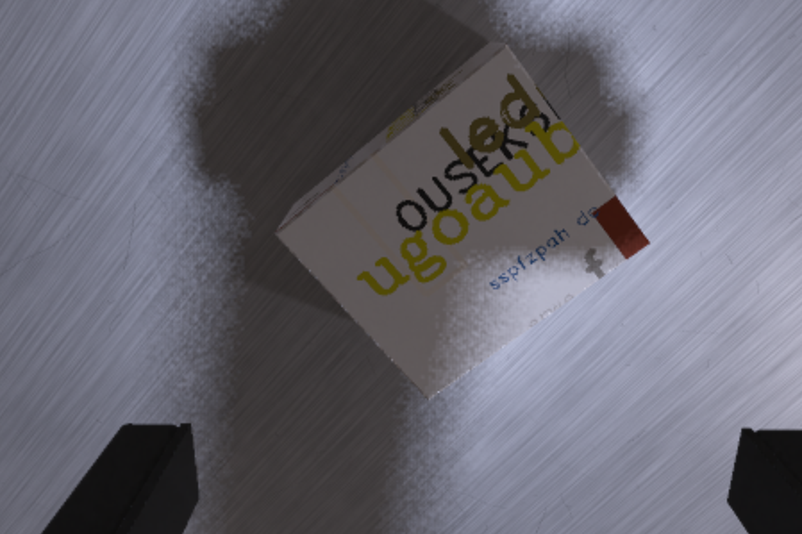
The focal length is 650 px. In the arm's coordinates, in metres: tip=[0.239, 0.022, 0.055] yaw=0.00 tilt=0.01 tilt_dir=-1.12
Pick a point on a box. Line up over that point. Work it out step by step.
Box: at (461, 222)
Going straight down, the gripper lands at: (440, 272)
Gap right in the image: about 0.005 m
Gap up in the image: about 0.016 m
Image right, in the arm's axes = (cos(yaw), sin(yaw)) = (cos(0.00), sin(0.00)) = (1.000, 0.000)
Image up, in the arm's axes = (-sin(yaw), cos(yaw)) = (0.000, 1.000)
Move = gap right * image right + gap up * image up = 0.005 * (1.000, 0.000) + 0.016 * (0.000, 1.000) = (0.005, 0.016) m
Target = tip + move = (0.239, 0.022) + (0.005, 0.016) = (0.244, 0.038) m
Length of the move = sqrt(0.005^2 + 0.016^2) = 0.017 m
Already lined up (within 0.02 m)? 0.017 < 0.02, so yes
